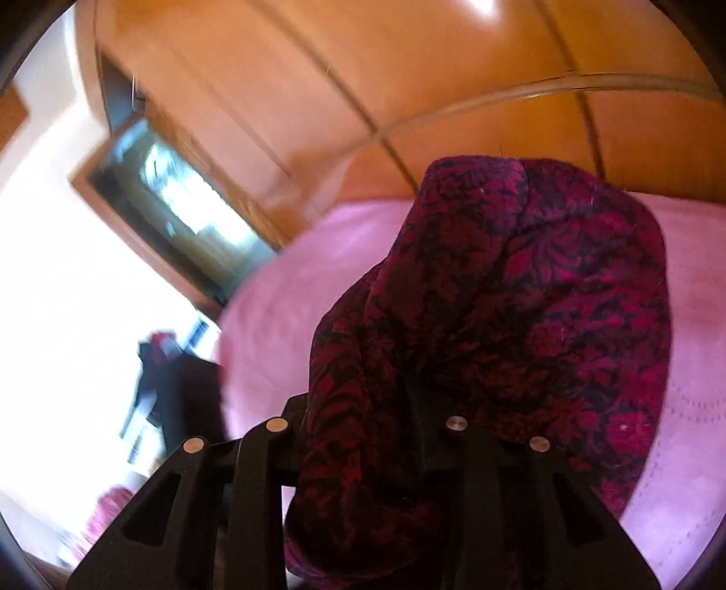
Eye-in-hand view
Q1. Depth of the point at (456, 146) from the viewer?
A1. 0.467 metres

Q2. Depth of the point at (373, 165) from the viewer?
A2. 0.630 metres

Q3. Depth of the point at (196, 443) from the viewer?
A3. 0.069 metres

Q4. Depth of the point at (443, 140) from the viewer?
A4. 0.468 metres

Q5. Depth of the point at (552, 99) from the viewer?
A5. 0.260 metres

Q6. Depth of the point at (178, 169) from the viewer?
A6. 2.237 metres

